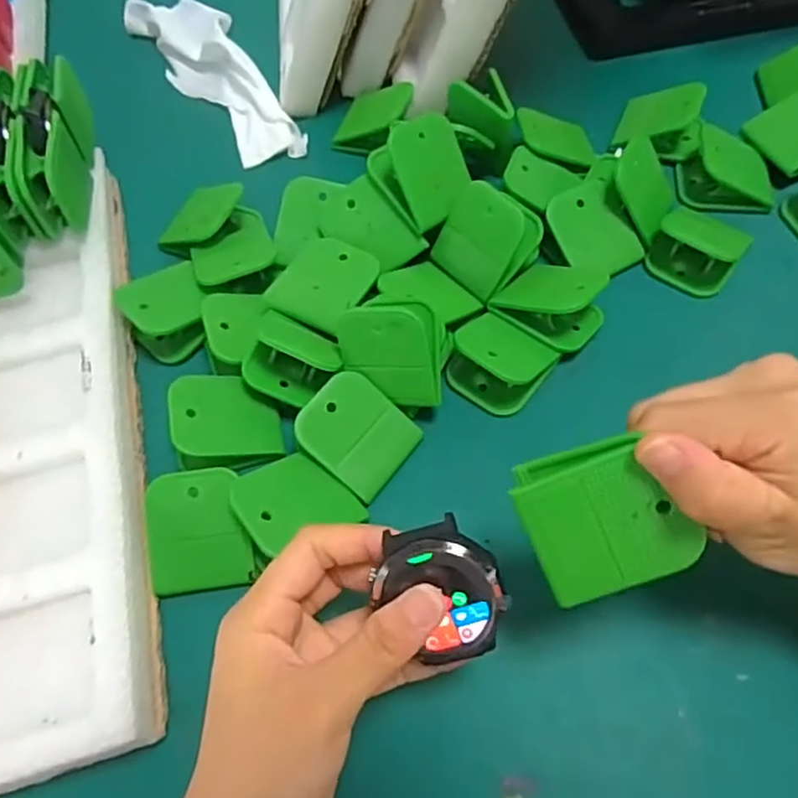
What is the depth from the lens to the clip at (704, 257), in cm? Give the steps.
Opposite edges: (654, 234), (730, 274)
True size across the view ≈ 5.0 cm
Size in pixels = sqrt((730 - 654)^2 + (274 - 234)^2) = 86 px
Focal length ≈ 650 px
Distance = focal length * true size / size in pixels = 650 * 5.0 / 86 = 37.8 cm
